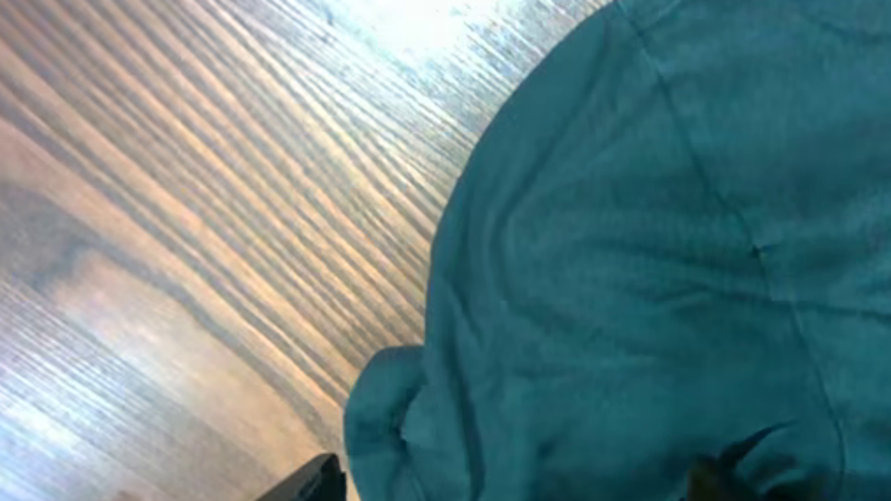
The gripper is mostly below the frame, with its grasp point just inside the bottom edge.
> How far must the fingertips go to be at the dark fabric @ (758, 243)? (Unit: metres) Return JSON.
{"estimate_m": 0.148}
